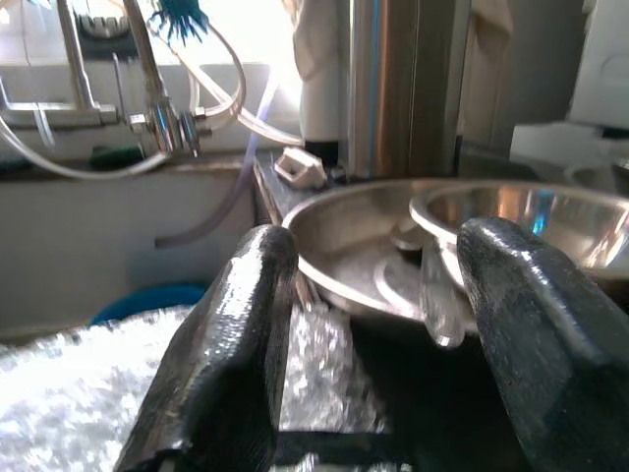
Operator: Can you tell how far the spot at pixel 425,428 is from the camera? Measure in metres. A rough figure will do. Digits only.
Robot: 0.13
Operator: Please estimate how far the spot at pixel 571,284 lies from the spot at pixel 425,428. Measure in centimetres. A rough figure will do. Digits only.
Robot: 9
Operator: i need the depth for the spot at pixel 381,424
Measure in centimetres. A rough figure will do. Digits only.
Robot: 12
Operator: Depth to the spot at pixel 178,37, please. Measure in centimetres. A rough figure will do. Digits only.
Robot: 37
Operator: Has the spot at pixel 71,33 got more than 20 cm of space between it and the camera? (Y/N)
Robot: Y
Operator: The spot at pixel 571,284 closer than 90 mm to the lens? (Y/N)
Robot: Y
